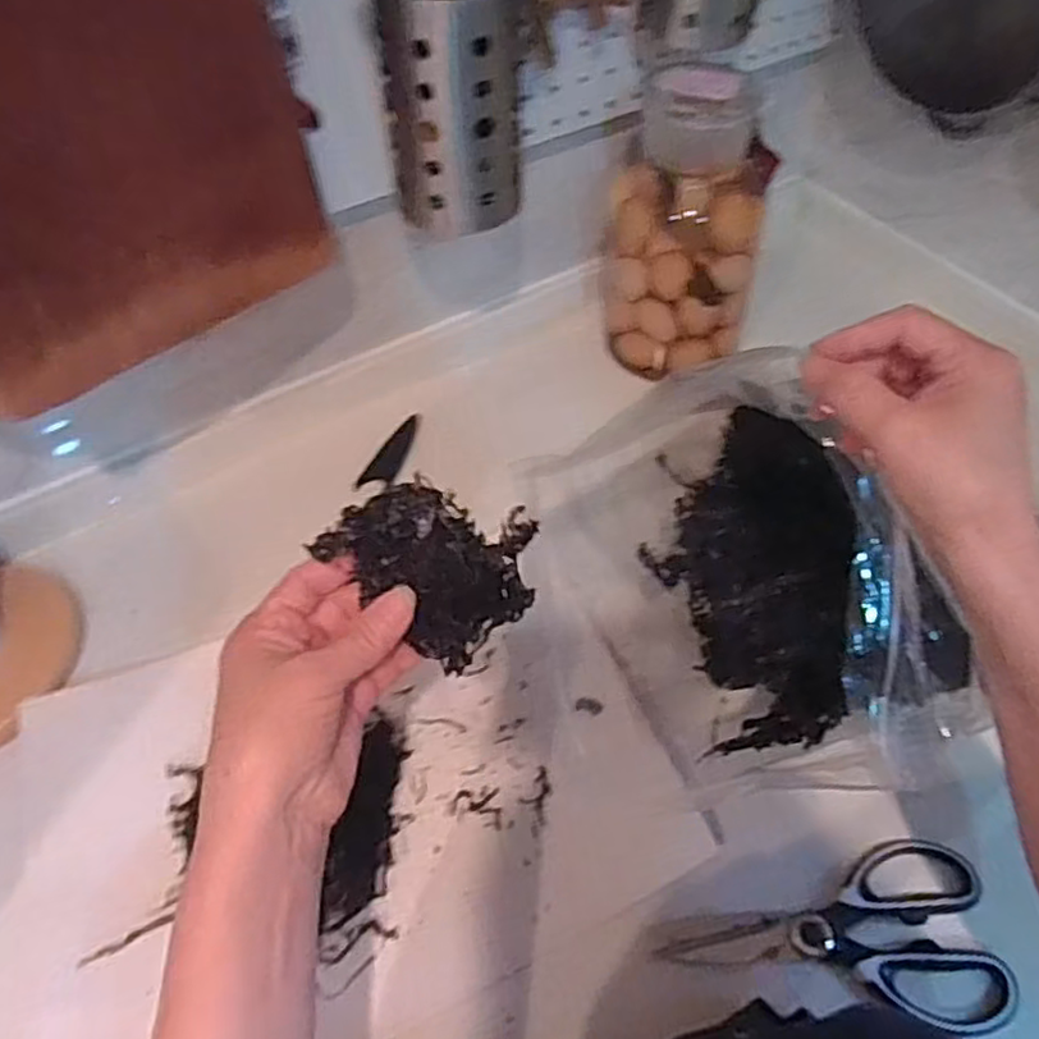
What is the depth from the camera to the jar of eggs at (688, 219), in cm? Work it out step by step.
Edge pixels: (721, 63), (650, 379)
Real span parallel to the image plane ≈ 30.5 cm
Apparent span = √((721 - 650)² + (379 - 63)²) = 324 px
Focal length ≈ 810 px
Distance = focal length × real span / apparent span = 810 × 30.5 / 324 = 76.2 cm
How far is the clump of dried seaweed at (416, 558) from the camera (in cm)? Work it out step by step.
Edge pixels: (374, 494), (516, 623)
Real span parallel to the image plane ≈ 8.4 cm
Apparent span = √((516 - 374)² + (623 - 494)²) = 192 px
Distance = focal length × real span / apparent span = 810 × 8.4 / 192 = 35.4 cm
